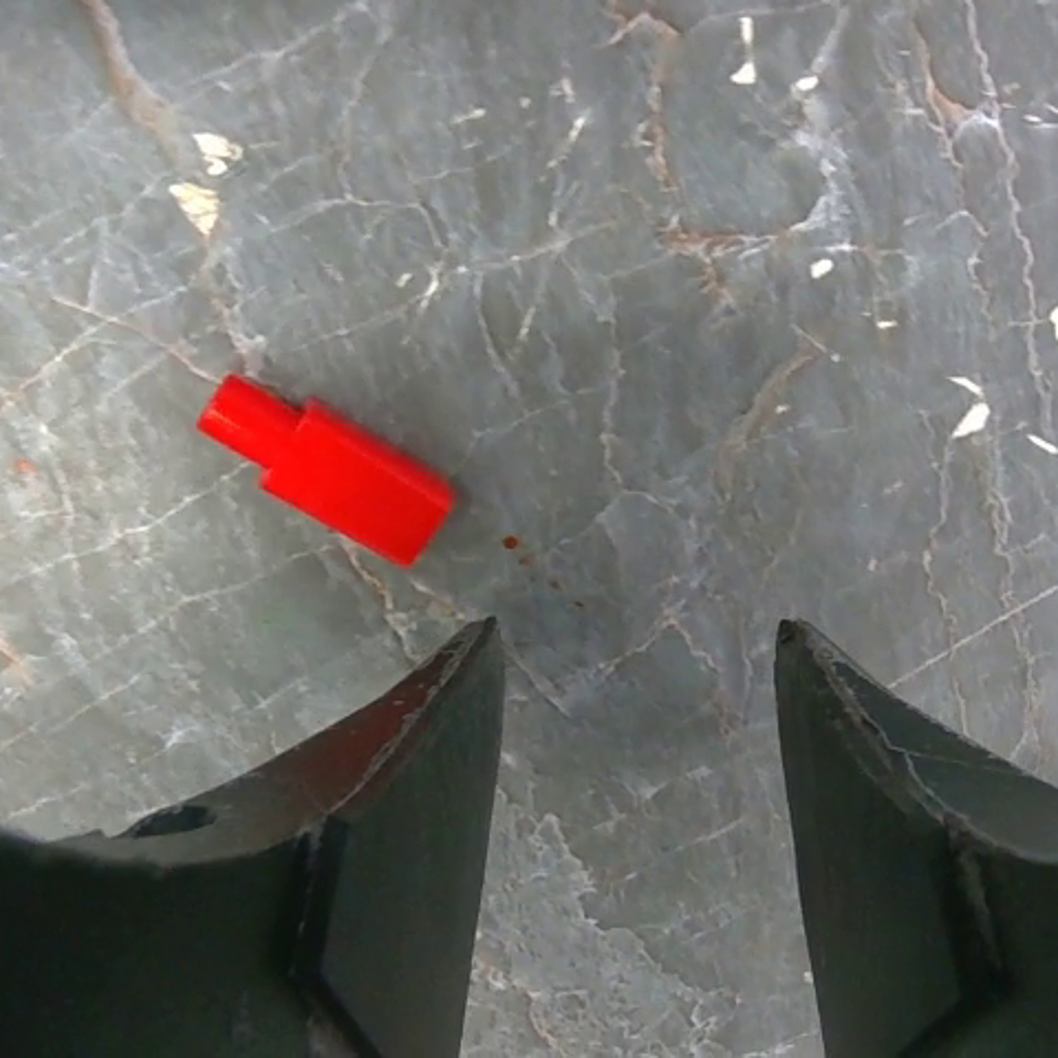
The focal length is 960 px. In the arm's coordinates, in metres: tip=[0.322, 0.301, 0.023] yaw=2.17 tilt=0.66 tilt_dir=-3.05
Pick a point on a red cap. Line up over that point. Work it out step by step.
Red cap: at (340, 474)
Spot straight below the gripper: (614, 609)
Error right in the image: about -0.042 m
Error up in the image: about 0.030 m
Image right, in the arm's axes = (cos(yaw), sin(yaw)) = (cos(2.17), sin(2.17)) = (-0.564, 0.826)
Image up, in the arm's axes = (-sin(yaw), cos(yaw)) = (-0.826, -0.564)
Move = error right * image right + error up * image up = -0.042 * (-0.564, 0.826) + 0.030 * (-0.826, -0.564) = (-0.001, -0.052) m
Target = tip + move = (0.322, 0.301) + (-0.001, -0.052) = (0.321, 0.249) m
Distance to move = sqrt((-0.001)^2 + (-0.052)^2) = 0.052 m
Lined up before the move (within 0.02 m)? 0.052 >= 0.02, so no
